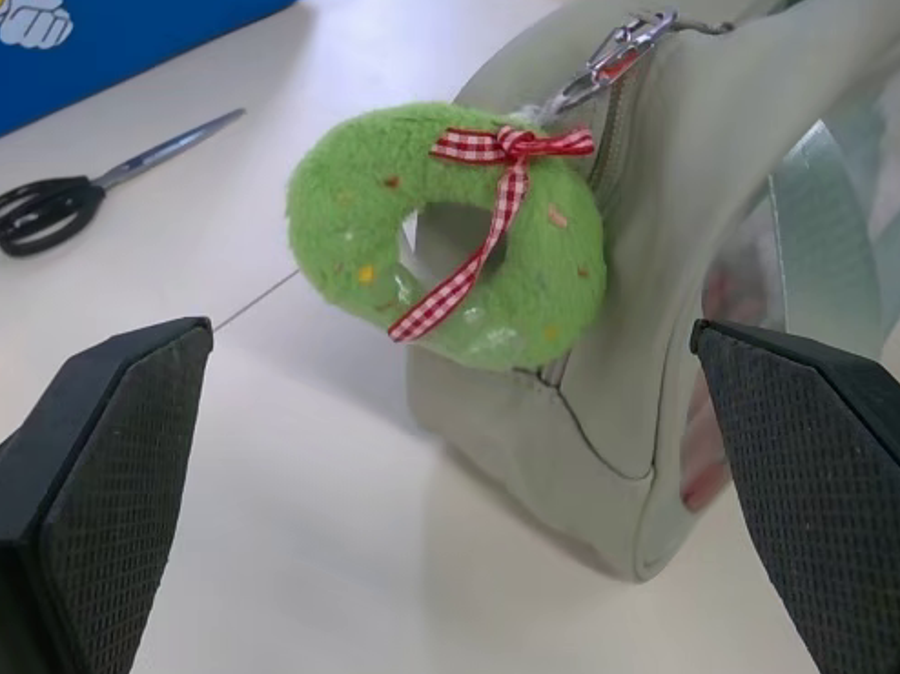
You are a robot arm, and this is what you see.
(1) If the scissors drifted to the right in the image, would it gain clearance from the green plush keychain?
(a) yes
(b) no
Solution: b
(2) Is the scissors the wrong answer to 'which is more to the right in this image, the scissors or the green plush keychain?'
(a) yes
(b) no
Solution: a
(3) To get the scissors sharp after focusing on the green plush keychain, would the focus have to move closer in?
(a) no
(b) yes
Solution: a
